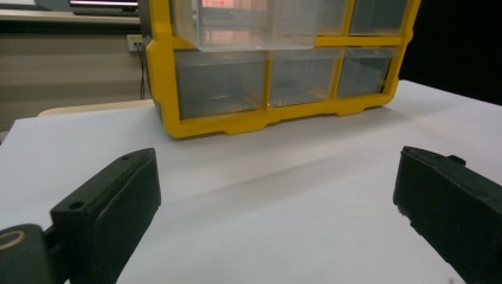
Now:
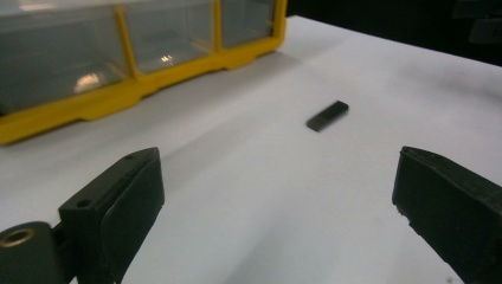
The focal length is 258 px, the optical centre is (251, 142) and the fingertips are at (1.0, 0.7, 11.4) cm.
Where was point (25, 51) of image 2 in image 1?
[193, 82]
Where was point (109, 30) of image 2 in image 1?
[258, 71]
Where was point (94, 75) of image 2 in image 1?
[234, 103]
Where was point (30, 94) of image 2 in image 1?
[195, 109]
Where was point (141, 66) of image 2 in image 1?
[271, 101]
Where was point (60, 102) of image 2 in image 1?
[214, 117]
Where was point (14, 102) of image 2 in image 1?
[188, 113]
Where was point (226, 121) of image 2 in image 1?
[335, 154]
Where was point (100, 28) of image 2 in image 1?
[252, 70]
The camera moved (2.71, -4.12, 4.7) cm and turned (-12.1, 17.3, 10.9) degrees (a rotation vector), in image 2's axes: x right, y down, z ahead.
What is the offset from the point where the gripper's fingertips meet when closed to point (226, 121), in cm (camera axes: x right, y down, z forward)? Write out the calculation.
In image 1: (335, 154)
Lens distortion: small
Corrected for the turn = (335, 154) rotated by (12.1, -17.3, -10.9) degrees = (251, 91)
Disparity in y = 91 - 121 = -30 px
Pixels from centre = 91 - 142 = -51 px
Depth = (focal length * move down - pixels from centre * move ahead) / disparity = (258 * (-4.12) - (-51) * 4.7) / (-30) = (-1062.96 - (-239.7)) / (-30) = -823.26 / (-30) = 27.4 cm
Right of the camera = (x - centre x) * depth / focal length = (226 - 251) * 27.4 / 258 = -2.7 cm
Down from the camera = (y - centre y) * depth / focal length = (121 - 142) * 27.4 / 258 = -2.2 cm
Offset = (right, down, depth) - fingertips = (-2.7, -2.2, 27.4) - (1.0, 0.7, 11.4) = (-3.7, -2.9, 16.0) cm
Would closing now pinch that exact spot? no
